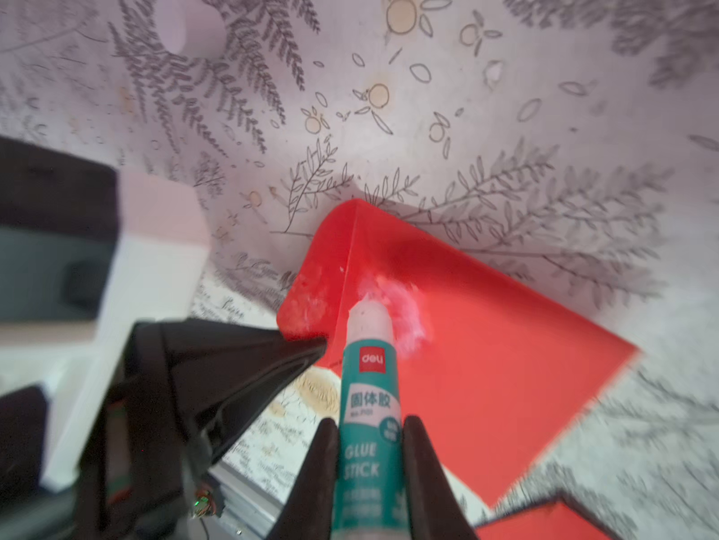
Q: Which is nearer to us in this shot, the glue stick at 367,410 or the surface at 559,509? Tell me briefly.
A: Closer: the glue stick at 367,410
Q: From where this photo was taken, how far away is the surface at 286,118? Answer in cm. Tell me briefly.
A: Roughly 13.1 centimeters from the viewpoint.
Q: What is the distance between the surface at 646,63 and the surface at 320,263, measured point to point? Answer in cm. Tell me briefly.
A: roughly 13.2 centimeters
